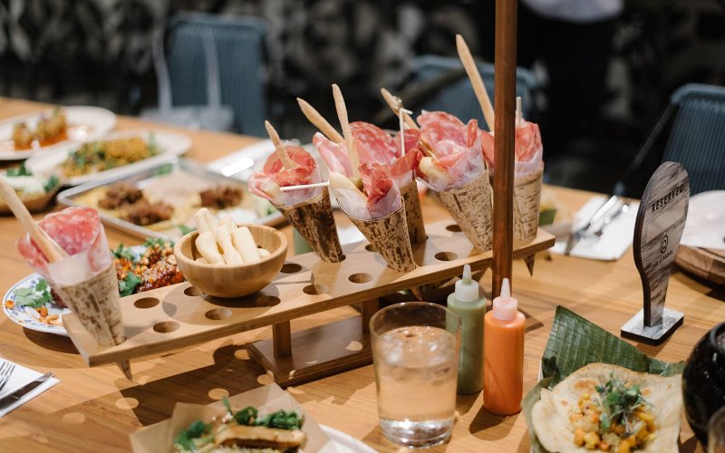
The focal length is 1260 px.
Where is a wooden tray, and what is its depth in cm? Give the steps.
Location: (285, 300)
Edges: (78, 347), (553, 238)
Size in the image = √((553 − 78)² + (347 − 238)²) = 487 px
True size ≈ 47.6 cm
Depth = focal length × true size ÷ size in the image = 1260 × 47.6 ÷ 487 = 123.2 cm
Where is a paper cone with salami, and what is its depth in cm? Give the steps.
Location: (300, 199)
Edges: (267, 121), (338, 261)
Size in the image = √((338 − 267)² + (261 − 121)²) = 157 px
True size ≈ 15.6 cm
Depth = focal length × true size ÷ size in the image = 1260 × 15.6 ÷ 157 = 125.2 cm
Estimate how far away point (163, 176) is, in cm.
184.7
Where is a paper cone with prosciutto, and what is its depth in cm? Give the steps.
Location: (81, 271)
Edges: (53, 213), (124, 371)
Size in the image = √((124 − 53)² + (371 − 213)²) = 173 px
True size ≈ 15.4 cm
Depth = focal length × true size ÷ size in the image = 1260 × 15.4 ÷ 173 = 112.2 cm
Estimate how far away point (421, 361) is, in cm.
112.4
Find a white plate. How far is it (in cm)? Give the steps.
Location: (159, 137)
Edges: (31, 169), (190, 142)
Size in the image = √((190 − 31)² + (169 − 142)²) = 161 px
True size ≈ 25.0 cm
Depth = focal length × true size ÷ size in the image = 1260 × 25.0 ÷ 161 = 195.7 cm
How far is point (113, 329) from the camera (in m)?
1.14
